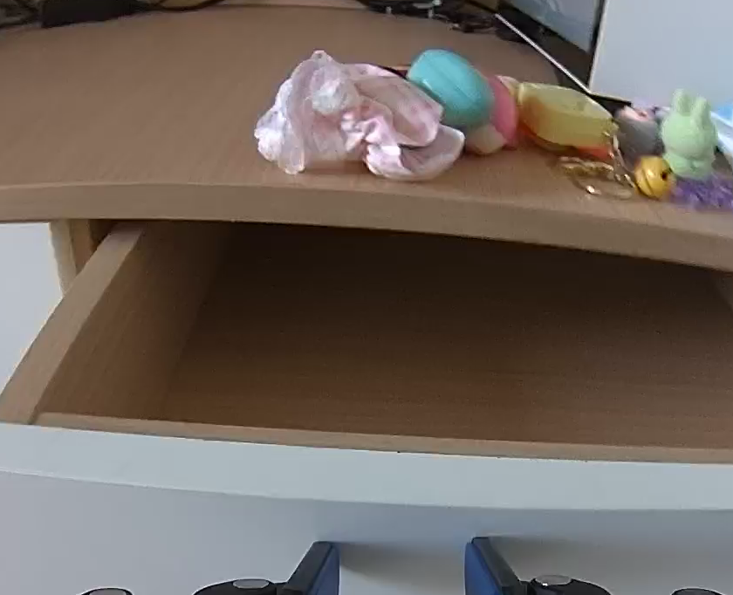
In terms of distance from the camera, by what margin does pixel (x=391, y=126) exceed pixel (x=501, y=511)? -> roughly 10.7 centimeters
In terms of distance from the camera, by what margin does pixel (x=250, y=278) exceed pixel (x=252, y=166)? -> roughly 11.9 centimeters
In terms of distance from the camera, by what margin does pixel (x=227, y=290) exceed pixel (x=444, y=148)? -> roughly 12.9 centimeters
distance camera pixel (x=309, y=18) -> roughly 59.8 centimeters
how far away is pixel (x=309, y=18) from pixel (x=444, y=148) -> roughly 43.1 centimeters
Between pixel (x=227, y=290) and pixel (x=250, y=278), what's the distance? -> roughly 1.7 centimeters
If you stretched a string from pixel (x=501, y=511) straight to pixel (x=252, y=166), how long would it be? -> roughly 17.7 centimeters
